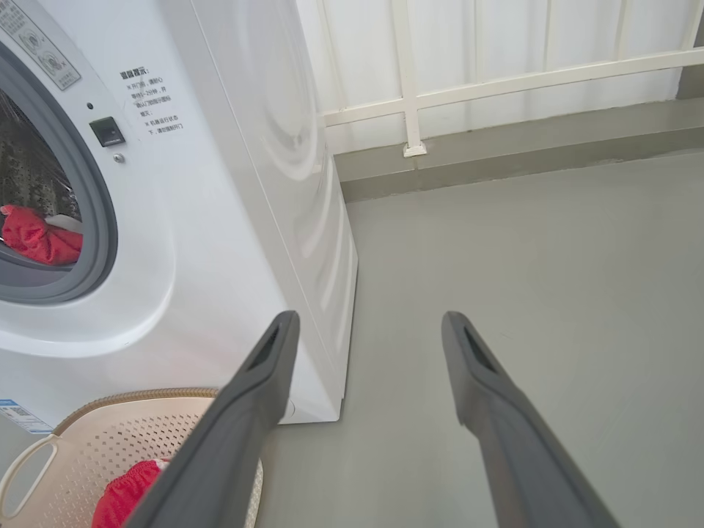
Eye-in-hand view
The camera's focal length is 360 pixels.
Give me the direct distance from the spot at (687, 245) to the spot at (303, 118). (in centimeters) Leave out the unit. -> 84.2
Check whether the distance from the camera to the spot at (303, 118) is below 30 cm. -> Nope
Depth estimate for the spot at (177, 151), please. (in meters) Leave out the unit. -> 0.318
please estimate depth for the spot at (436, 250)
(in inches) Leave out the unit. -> 36.7
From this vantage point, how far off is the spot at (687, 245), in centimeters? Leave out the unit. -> 74.9
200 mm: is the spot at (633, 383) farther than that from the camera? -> Yep
